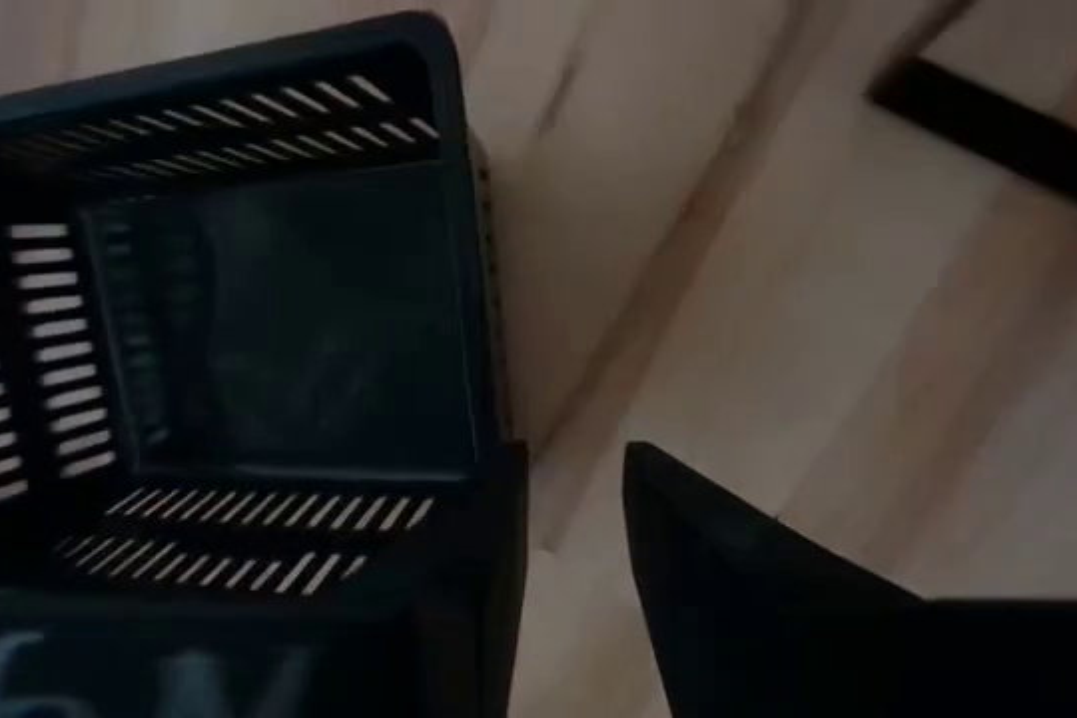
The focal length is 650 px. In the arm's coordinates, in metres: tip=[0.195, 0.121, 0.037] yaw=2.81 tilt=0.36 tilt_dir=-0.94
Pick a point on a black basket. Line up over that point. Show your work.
Black basket: at (206, 322)
Where the gripper would land: (629, 417)
Error right in the picture ≈ -0.119 m
Error up in the picture ≈ 0.020 m
Picture right, in the arm's axes = (cos(yaw), sin(yaw)) = (cos(2.81), sin(2.81)) = (-0.946, 0.326)
Picture up, in the arm's axes = (-sin(yaw), cos(yaw)) = (-0.326, -0.946)
Move = error right × picture right + error up × picture up = -0.119 × (-0.946, 0.326) + 0.020 × (-0.326, -0.946) = (0.106, -0.058) m
New position = tip + move = (0.195, 0.121) + (0.106, -0.058) = (0.301, 0.063) m
Length of the move = √(0.106² + (-0.058)²) = 0.121 m
Lined up already (within 0.02 m)? 0.121 ≥ 0.02, so no
